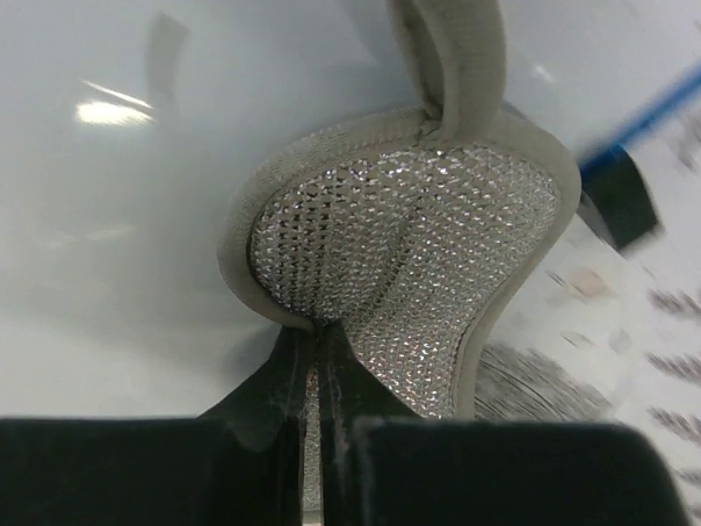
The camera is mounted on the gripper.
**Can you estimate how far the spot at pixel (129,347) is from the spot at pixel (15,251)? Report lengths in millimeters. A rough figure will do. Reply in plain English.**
In the real scene, the spot at pixel (15,251) and the spot at pixel (129,347) are separated by 43 millimetres, point to point.

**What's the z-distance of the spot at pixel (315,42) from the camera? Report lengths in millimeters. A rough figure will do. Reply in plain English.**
Relative to the camera, the spot at pixel (315,42) sits at a depth of 101 millimetres.

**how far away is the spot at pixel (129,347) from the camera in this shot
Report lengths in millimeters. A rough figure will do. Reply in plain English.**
The depth at the spot at pixel (129,347) is 146 millimetres.

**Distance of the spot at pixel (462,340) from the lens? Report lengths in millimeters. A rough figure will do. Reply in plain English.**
The picture puts the spot at pixel (462,340) at a depth of 153 millimetres.

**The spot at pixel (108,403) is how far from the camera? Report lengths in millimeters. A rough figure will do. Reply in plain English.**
The depth of the spot at pixel (108,403) is 160 millimetres.

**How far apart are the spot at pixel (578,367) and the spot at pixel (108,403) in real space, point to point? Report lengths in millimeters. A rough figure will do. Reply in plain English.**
The spot at pixel (578,367) and the spot at pixel (108,403) sit about 156 millimetres from each other.

